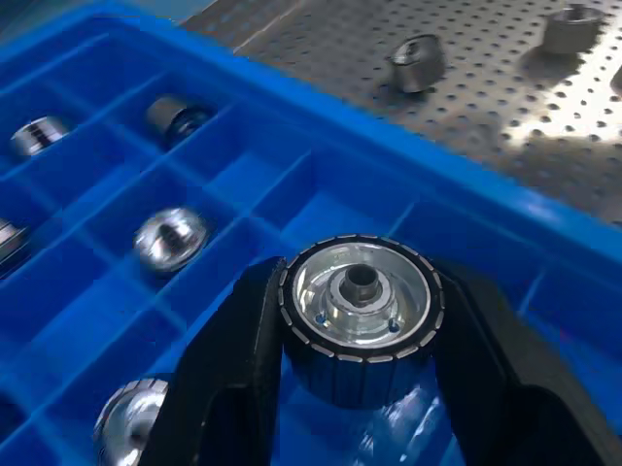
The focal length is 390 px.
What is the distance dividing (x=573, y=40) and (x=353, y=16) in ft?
0.56

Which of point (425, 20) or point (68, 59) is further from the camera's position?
point (425, 20)

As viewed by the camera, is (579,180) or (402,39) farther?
(402,39)

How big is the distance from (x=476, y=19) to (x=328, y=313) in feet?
1.09

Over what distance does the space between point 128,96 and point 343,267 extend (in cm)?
19.1

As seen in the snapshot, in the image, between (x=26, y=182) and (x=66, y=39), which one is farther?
(x=66, y=39)

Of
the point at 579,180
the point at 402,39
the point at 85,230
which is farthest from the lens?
the point at 402,39

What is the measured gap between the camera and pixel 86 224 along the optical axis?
173 millimetres

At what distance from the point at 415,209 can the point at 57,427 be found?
0.514 feet

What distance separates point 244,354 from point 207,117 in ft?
0.57

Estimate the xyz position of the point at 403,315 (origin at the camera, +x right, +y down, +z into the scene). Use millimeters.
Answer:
(20, 17, 83)

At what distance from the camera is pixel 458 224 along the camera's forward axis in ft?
0.49

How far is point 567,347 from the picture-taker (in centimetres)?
14.7

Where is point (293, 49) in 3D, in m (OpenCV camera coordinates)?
(-0.013, -0.153, 0.310)

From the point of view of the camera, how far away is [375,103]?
0.27 metres

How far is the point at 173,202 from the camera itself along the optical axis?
198 millimetres

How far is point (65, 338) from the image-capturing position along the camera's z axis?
173 millimetres

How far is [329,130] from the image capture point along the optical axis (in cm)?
16.7

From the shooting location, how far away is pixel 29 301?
16.5 centimetres

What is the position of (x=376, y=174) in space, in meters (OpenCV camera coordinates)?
(0.028, -0.026, 0.162)

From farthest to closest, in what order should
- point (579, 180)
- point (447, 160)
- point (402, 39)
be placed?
point (402, 39) > point (579, 180) > point (447, 160)

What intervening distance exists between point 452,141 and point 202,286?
17.8 cm

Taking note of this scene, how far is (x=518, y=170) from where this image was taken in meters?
0.23
